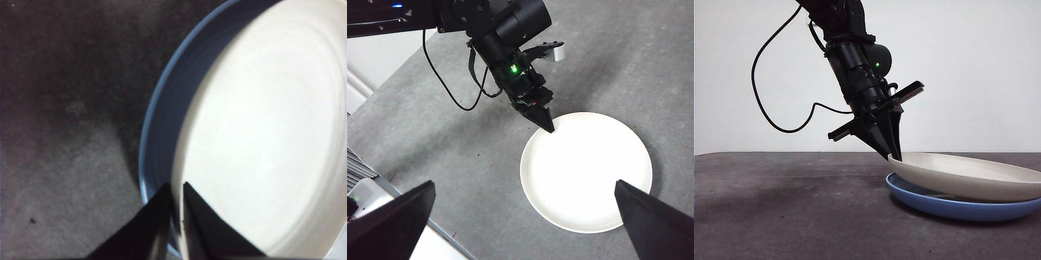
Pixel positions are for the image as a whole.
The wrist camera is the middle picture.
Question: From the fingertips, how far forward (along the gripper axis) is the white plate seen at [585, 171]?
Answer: Estimated 10.4 in.

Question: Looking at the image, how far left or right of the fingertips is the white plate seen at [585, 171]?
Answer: Something like 4.1 in to the right.

